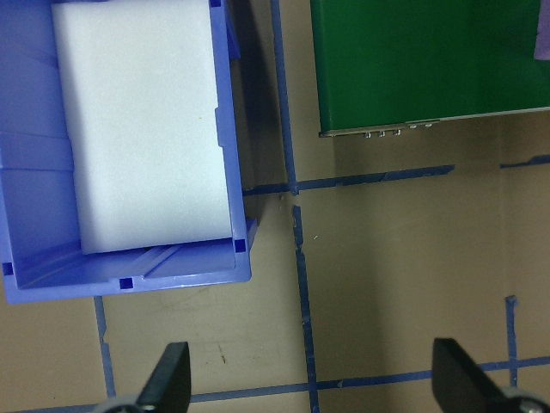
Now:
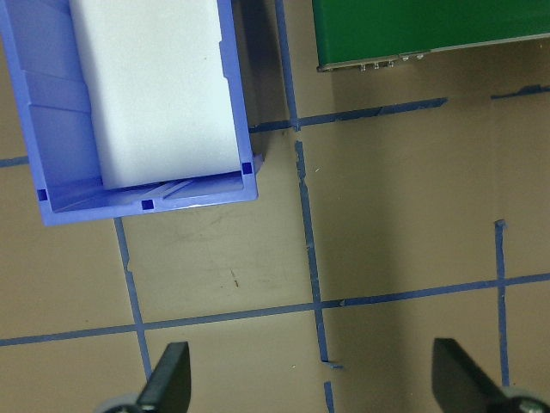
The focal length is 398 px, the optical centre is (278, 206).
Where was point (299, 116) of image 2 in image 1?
[298, 179]
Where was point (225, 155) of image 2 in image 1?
[217, 220]
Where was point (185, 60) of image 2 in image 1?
[178, 119]
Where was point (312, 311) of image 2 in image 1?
[306, 393]
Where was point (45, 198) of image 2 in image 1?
[10, 272]
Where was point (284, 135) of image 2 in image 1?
[282, 199]
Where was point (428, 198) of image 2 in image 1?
[434, 270]
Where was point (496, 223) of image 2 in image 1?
[506, 299]
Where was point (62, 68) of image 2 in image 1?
[43, 125]
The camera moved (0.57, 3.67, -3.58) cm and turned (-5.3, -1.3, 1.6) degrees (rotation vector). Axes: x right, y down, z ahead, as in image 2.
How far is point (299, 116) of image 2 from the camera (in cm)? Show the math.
In image 1: (298, 179)
Lens distortion: small
Corrected for the turn = (298, 179) rotated by (5.3, 1.3, -1.6) degrees = (306, 141)
Parallax in y = 141 - 116 = 25 px
Pixels from centre = 141 - 206 = -65 px
Depth = (focal length × move down - pixels from centre × move ahead) / parallax = (398 × 3.67 - (-65) × (-3.58)) / 25 = (1460.66 - 232.7) / 25 = 1227.96 / 25 = 49.1 cm
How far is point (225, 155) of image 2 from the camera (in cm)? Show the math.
In image 1: (217, 220)
Lens distortion: small
Corrected for the turn = (217, 220) rotated by (5.3, 1.3, -1.6) degrees = (226, 185)
Parallax in y = 185 - 155 = 30 px
Pixels from centre = 185 - 206 = -21 px
Depth = (focal length × move down - pixels from centre × move ahead) / parallax = (398 × 3.67 - (-21) × (-3.58)) / 30 = (1460.66 - 75.18) / 30 = 1385.48 / 30 = 46.2 cm
